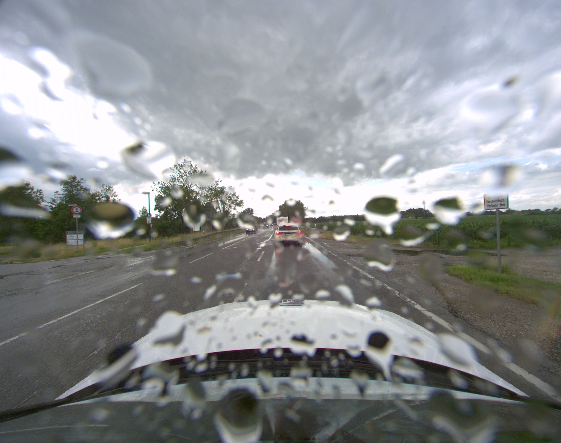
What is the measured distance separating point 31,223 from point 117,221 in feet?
46.6

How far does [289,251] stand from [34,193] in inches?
1978

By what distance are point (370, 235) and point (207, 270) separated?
2252 cm

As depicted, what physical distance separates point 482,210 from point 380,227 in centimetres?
1740

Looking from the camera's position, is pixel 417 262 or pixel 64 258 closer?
pixel 417 262

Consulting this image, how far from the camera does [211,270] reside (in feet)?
22.8

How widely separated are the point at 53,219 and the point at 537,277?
4912cm

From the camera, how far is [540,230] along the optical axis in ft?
50.9

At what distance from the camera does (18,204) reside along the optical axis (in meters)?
35.3

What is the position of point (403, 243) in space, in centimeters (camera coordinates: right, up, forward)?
(865, -167, 1526)

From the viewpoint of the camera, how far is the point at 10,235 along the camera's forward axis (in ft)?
113

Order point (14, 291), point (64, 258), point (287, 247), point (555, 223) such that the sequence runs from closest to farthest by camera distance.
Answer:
point (14, 291), point (287, 247), point (64, 258), point (555, 223)

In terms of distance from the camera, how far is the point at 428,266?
721 cm

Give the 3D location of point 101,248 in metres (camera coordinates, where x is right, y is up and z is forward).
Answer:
(-16.43, -2.49, 18.87)

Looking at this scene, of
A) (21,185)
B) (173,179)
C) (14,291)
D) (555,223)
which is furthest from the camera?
(21,185)

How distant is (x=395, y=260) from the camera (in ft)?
27.0

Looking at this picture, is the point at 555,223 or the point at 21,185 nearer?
the point at 555,223

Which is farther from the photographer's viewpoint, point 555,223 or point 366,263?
point 555,223

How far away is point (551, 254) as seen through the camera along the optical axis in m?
10.3

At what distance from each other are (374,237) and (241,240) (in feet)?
47.6

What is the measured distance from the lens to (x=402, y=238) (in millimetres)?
18123

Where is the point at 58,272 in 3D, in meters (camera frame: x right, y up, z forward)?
(-9.20, -2.09, 8.54)

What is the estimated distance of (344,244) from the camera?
13.8 m
